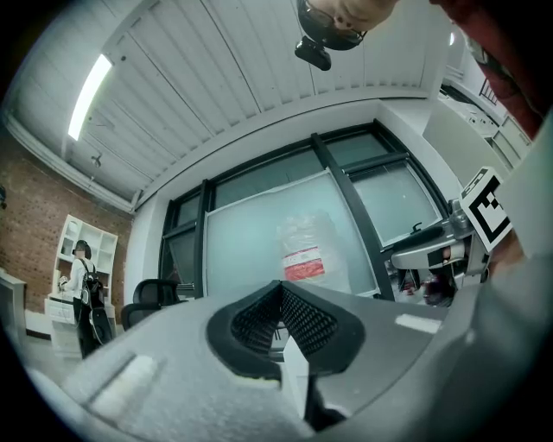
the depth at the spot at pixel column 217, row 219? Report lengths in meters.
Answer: 1.49 m
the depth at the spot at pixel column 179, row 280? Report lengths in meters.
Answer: 1.49 m
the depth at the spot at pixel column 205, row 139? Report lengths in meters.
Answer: 1.46 m
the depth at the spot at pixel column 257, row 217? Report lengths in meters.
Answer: 1.33 m
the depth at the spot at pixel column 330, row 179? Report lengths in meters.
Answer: 1.24 m
